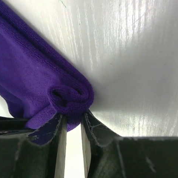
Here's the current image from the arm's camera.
Q: How far must the arm move sideways so the gripper is aligned with the small tight curl at (71,97)? Reply in plain English.
A: Measured left/right from the fingertips, the small tight curl at (71,97) sits 0.2 cm to the left.
